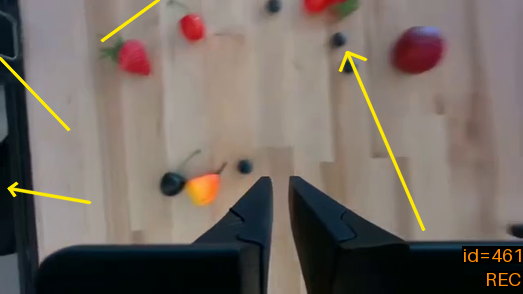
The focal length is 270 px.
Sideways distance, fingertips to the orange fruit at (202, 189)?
Close to 0.07m to the left.

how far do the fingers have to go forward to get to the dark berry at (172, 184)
About 0.14m.

